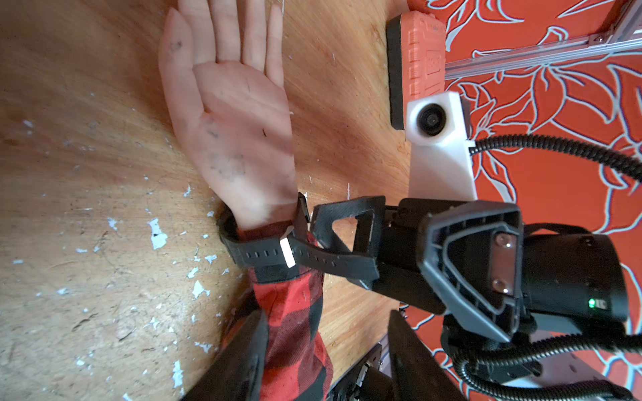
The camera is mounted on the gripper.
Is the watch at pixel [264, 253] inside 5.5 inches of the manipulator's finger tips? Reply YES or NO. YES
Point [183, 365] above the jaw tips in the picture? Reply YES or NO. NO
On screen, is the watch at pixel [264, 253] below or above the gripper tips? above
